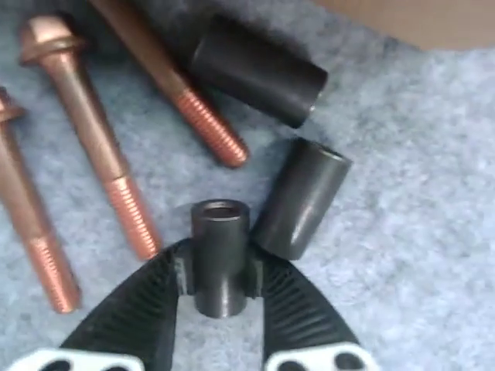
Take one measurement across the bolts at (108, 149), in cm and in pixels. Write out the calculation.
Real span ≈ 7.2 cm
Opposite edges: (33, 18), (160, 238)
Apparent span = √((160 - 33)² + (238 - 18)²) = 254 px
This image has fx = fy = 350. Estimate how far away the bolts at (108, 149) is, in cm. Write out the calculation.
Depth = focal length × real span / apparent span = 350 × 7.2 / 254 = 9.9 cm
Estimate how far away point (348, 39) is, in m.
0.097
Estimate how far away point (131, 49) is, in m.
0.098
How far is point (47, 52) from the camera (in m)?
0.092
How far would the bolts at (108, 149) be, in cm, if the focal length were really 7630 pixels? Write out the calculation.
Depth = focal length × real span / apparent span = 7630 × 7.2 / 254 = 216.3 cm
